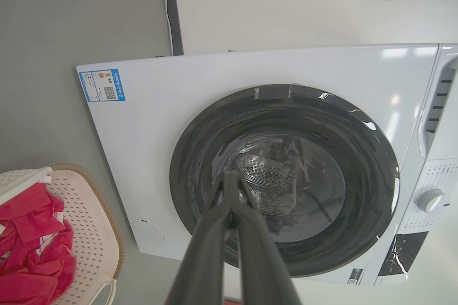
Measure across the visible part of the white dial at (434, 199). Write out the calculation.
True size ~ 5.2 cm
Edges: (424, 210), (442, 192)
Apparent size = sqrt((442 - 424)**2 + (210 - 192)**2) = 25 px
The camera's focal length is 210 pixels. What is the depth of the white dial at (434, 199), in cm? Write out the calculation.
Distance = focal length * true size / apparent size = 210 * 5.2 / 25 = 43.7 cm
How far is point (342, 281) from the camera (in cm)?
53.1
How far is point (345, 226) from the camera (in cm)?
44.0
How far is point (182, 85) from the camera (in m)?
0.400
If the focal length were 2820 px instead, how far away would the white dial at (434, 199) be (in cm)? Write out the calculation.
Distance = focal length * true size / apparent size = 2820 * 5.2 / 25 = 586.6 cm
